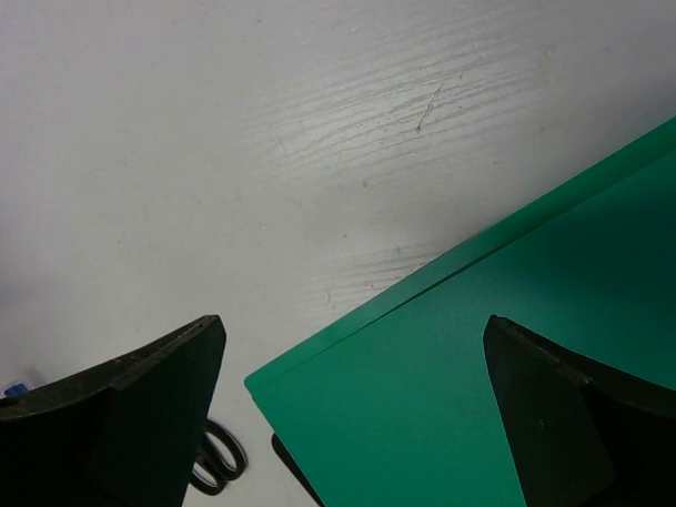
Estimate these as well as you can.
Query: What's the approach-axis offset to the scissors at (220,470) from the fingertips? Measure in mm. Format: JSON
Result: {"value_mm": 6}
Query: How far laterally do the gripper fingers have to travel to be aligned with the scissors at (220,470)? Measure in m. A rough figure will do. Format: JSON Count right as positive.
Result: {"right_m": -0.09}
